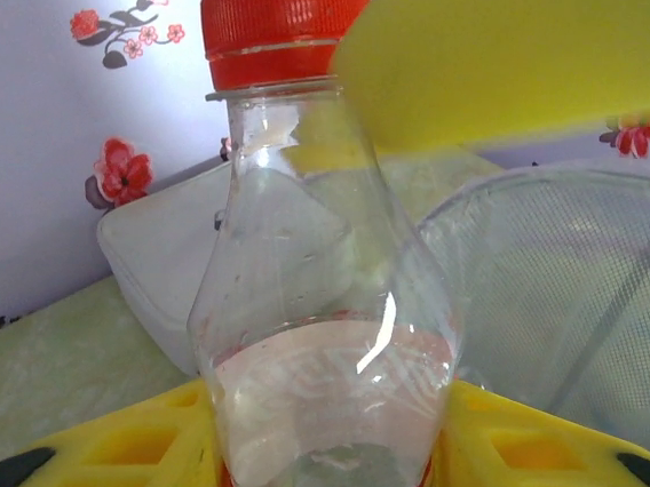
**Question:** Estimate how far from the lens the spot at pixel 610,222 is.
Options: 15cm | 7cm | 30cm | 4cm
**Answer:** 30cm

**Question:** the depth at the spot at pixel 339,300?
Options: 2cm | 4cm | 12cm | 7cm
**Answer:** 7cm

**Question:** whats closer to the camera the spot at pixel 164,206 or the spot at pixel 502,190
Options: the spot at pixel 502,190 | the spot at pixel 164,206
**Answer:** the spot at pixel 502,190

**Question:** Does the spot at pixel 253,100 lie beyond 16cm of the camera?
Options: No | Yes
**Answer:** No

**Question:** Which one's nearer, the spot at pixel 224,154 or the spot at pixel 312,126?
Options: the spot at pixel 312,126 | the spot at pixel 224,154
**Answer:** the spot at pixel 312,126

